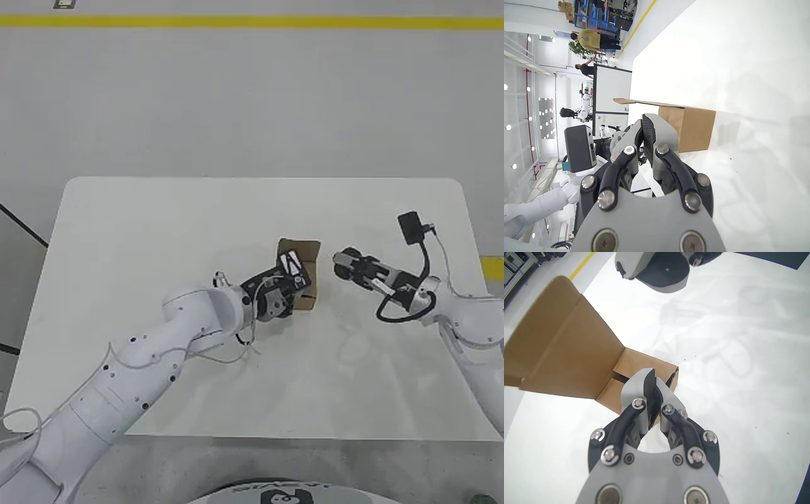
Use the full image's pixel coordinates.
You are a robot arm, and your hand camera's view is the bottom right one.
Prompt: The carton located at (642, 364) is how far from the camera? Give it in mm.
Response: It's roughly 141 mm from the lens.

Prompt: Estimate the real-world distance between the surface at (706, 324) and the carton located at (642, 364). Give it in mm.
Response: They're about 176 mm apart.

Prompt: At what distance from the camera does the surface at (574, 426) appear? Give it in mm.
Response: Roughly 227 mm from the viewpoint.

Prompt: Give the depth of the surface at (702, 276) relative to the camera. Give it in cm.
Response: Estimated at 25.9 cm.

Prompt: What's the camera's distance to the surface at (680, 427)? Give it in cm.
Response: Around 7.4 cm.

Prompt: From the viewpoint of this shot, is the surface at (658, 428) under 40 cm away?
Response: Yes.

